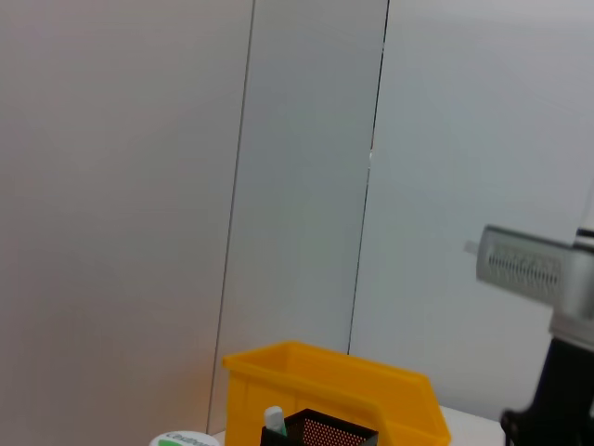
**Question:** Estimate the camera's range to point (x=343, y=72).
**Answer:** roughly 91.3 centimeters

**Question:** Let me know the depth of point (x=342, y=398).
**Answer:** roughly 53.6 centimeters

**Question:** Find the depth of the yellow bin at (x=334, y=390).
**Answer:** roughly 54.1 centimeters

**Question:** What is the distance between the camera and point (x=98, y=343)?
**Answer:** roughly 53.6 centimeters

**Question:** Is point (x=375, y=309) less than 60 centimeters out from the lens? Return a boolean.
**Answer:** false

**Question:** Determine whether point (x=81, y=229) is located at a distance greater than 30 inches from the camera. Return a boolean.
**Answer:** false

